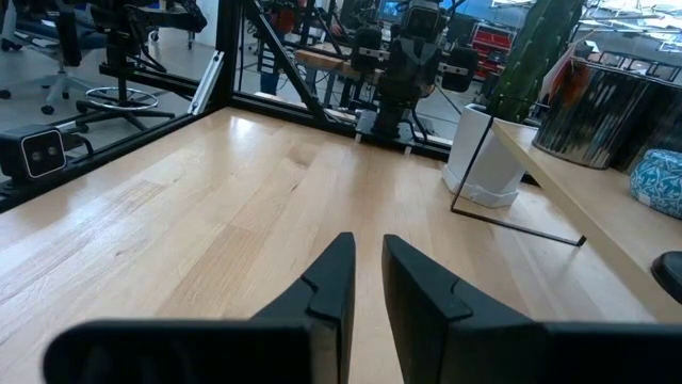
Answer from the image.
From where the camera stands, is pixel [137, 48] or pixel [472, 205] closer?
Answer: pixel [472, 205]
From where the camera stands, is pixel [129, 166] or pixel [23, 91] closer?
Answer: pixel [129, 166]
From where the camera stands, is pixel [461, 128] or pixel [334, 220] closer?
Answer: pixel [334, 220]
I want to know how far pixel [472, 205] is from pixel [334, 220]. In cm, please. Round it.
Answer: 26 cm
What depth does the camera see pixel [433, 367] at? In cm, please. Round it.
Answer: 7 cm
